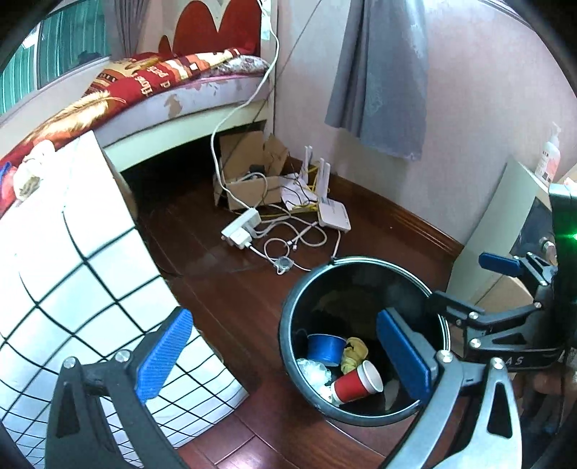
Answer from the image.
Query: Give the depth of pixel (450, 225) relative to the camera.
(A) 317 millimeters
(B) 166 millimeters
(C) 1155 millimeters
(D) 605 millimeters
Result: (D)
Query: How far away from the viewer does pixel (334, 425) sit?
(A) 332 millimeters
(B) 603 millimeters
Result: (A)
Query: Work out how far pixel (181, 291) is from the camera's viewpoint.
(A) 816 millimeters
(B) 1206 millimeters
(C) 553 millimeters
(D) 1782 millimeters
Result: (C)
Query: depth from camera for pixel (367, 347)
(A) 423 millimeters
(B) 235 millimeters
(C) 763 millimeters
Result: (A)
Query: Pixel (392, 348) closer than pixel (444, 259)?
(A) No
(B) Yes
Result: (B)
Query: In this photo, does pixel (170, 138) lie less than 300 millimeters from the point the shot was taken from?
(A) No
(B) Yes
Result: (A)
